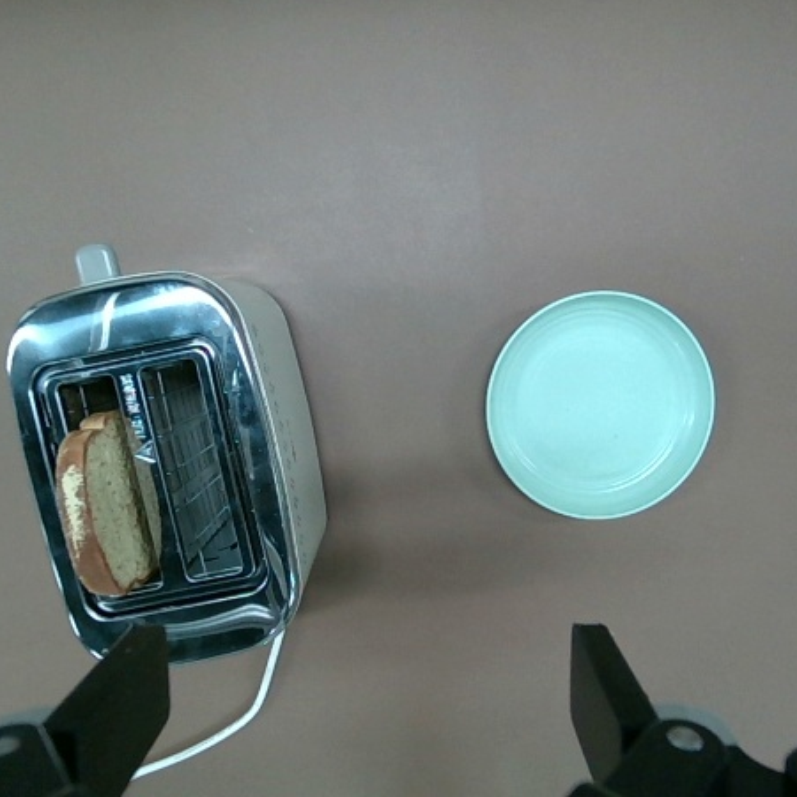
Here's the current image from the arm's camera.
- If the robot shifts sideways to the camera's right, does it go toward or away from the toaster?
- Away from
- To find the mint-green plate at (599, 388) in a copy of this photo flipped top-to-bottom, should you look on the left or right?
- Right
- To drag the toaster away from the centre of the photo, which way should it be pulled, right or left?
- Left
